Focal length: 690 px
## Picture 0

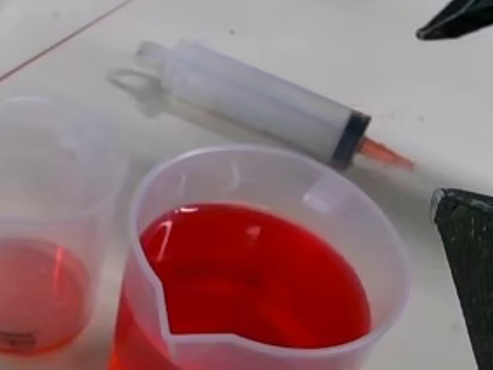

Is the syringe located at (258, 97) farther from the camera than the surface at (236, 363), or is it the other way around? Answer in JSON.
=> {"result": "syringe located at (258, 97)"}
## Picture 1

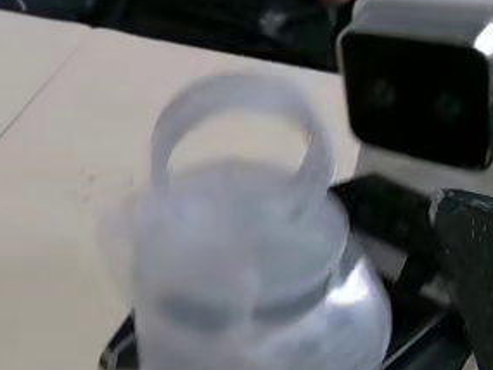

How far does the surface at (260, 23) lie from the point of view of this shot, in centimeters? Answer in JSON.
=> {"result_cm": 109.7}
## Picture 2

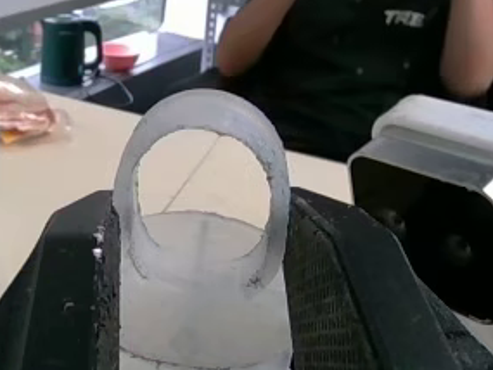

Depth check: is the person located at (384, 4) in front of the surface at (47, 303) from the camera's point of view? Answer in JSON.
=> {"result": false}
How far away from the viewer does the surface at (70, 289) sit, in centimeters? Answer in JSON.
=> {"result_cm": 6.9}
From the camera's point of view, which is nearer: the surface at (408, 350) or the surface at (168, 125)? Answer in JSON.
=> {"result": "surface at (408, 350)"}
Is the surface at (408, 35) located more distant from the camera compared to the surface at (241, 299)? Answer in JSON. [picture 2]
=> {"result": true}
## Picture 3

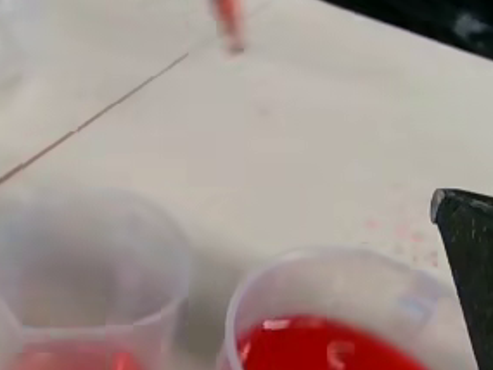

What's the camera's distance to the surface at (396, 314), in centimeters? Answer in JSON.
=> {"result_cm": 24.1}
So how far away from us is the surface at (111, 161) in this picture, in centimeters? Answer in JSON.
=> {"result_cm": 41.4}
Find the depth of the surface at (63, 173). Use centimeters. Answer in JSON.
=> {"result_cm": 39.1}
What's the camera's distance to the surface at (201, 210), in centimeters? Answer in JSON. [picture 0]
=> {"result_cm": 25.5}
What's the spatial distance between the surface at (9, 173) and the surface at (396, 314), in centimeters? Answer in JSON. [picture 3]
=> {"result_cm": 23.6}
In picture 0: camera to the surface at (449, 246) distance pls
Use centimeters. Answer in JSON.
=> {"result_cm": 10.4}
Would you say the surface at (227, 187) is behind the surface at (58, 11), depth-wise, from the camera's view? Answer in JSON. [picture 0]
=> {"result": false}
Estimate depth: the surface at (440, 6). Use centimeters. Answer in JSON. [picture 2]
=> {"result_cm": 111.8}
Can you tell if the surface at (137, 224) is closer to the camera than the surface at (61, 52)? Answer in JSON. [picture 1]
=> {"result": true}
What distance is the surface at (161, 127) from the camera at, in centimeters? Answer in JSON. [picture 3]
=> {"result_cm": 45.9}
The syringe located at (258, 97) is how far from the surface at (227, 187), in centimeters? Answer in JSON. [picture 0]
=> {"result_cm": 17.6}
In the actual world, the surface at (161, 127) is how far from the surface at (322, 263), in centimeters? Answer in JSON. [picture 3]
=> {"result_cm": 24.9}
